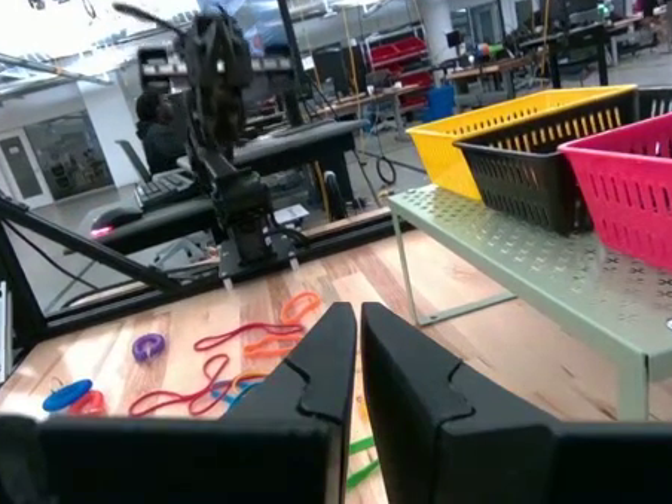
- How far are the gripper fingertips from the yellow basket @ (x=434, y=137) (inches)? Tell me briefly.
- About 12.3 in from the yellow basket @ (x=434, y=137).
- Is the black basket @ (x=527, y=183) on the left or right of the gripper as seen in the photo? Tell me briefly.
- Right.
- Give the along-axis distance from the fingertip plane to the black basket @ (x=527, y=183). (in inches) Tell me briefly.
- Approx. 6.9 in.
